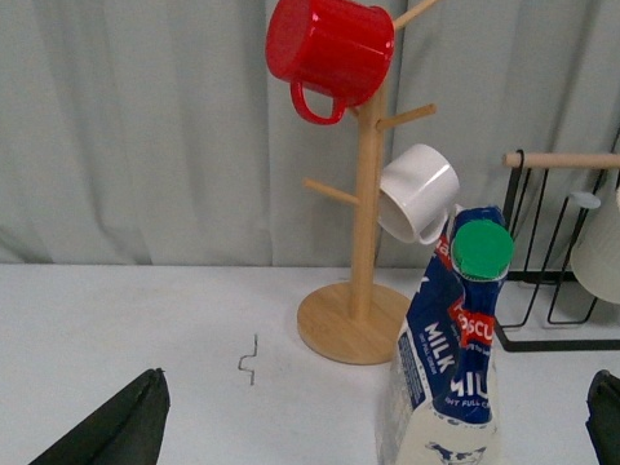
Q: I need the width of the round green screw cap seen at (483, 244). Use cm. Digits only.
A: 3.0
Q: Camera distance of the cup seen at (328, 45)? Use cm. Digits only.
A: 34.7
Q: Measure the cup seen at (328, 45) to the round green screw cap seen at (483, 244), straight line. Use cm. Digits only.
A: 17.8
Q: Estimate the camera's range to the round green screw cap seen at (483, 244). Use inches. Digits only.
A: 10.5
